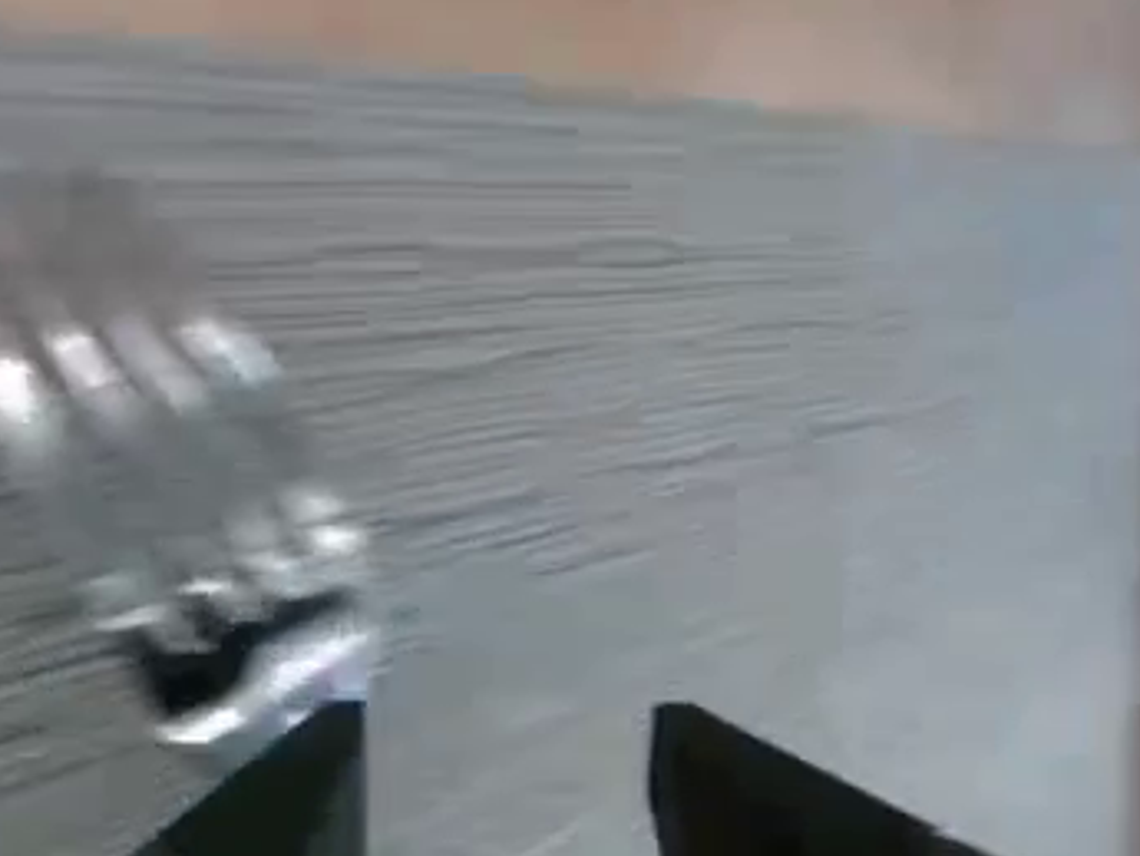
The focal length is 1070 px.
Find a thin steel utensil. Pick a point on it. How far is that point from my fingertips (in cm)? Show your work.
Where the fingertips would meet: at (527, 759), depth ≈ 11.0 cm
Thin steel utensil: at (203, 530), depth ≈ 13.7 cm
Forward = object depth - fingertip depth = 13.7 - 11.0 = 2.7 cm
Right of the fingertips ≈ -3.9 cm
Down from the fingertips ≈ -2.4 cm
Straight-line distance = √(forward² + right² + down²) = √(2.7² + (-3.9)² + (-2.4)²) = 5.3 cm
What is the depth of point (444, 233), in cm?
15.8
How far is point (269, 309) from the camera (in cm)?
14.0
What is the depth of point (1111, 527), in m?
0.369
